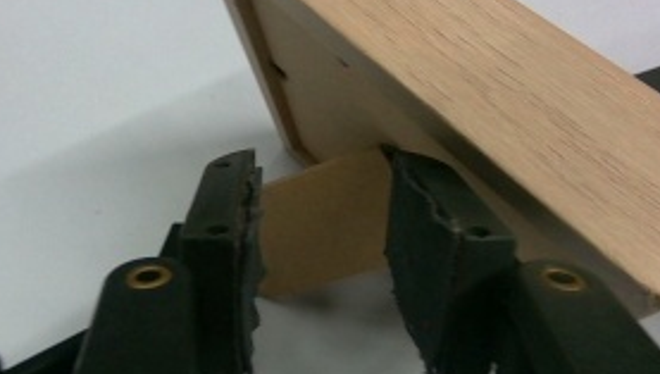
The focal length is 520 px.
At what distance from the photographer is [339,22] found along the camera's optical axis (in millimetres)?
100

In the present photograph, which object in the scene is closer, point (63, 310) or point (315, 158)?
point (63, 310)

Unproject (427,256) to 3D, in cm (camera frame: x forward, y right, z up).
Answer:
(8.4, 1.5, -1.1)

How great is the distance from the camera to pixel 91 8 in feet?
0.841

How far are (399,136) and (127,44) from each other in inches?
7.22

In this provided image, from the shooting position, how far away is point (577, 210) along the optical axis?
3.31 inches

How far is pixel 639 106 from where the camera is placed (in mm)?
91

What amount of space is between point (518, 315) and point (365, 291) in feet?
0.394

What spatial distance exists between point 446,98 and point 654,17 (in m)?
0.339

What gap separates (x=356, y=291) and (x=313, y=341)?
0.025 meters

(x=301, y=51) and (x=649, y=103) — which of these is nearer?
(x=649, y=103)

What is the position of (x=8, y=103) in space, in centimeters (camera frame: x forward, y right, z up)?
(20.7, -13.8, 3.6)

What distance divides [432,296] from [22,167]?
17.5cm

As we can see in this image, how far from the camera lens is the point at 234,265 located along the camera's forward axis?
74 mm

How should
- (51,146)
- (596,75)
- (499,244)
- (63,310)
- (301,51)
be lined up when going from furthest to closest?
(51,146), (63,310), (301,51), (596,75), (499,244)

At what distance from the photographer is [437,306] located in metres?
0.081

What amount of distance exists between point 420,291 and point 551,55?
4.8cm

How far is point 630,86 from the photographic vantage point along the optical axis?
9.3cm

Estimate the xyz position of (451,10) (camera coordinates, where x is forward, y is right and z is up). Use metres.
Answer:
(0.100, 0.023, 0.033)

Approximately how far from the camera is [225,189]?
0.288ft

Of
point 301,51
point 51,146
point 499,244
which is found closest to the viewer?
point 499,244

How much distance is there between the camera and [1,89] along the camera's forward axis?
211 millimetres

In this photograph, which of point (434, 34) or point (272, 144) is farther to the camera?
point (272, 144)
